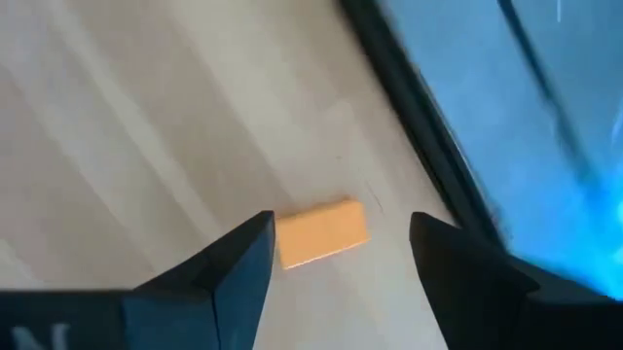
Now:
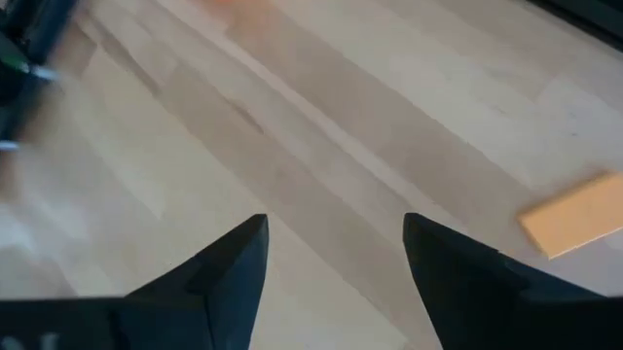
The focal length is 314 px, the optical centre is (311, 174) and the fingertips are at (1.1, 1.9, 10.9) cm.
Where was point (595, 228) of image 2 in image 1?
[330, 245]
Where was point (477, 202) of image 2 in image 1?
[239, 199]
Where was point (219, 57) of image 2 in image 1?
out of view
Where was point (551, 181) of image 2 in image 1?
[311, 195]
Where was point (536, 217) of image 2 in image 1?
[289, 225]
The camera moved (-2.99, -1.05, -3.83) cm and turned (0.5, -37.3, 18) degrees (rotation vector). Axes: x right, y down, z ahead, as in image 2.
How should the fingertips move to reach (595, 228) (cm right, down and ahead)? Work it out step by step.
In image 1: (330, 245)
Lens distortion: small, but there's too little parallax to triangulate reliably
Estimated depth ~ 20.2 cm
Right of the camera ~ 18.5 cm
Down from the camera ~ 3.5 cm
From the fingertips = (right, down, depth) - fingertips = (18.5, 3.5, 20.2) - (1.1, 1.9, 10.9) = (17.4, 1.6, 9.3) cm
If I closed now, would that point be between the fingertips? no
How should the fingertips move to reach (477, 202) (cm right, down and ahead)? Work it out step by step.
In image 1: (239, 199)
Lens distortion: small, but there's too little parallax to triangulate reliably
Estimated depth ~ 22.8 cm
Right of the camera = (x - centre x) * depth / focal length = (477 - 311) * 22.8 / 314 = 12.1 cm
Down from the camera = (y - centre y) * depth / focal length = (202 - 174) * 22.8 / 314 = 2.0 cm
From the fingertips = (right, down, depth) - fingertips = (12.1, 2.0, 22.8) - (1.1, 1.9, 10.9) = (11.0, 0.1, 11.9) cm
If I closed now, would that point be between the fingertips? no
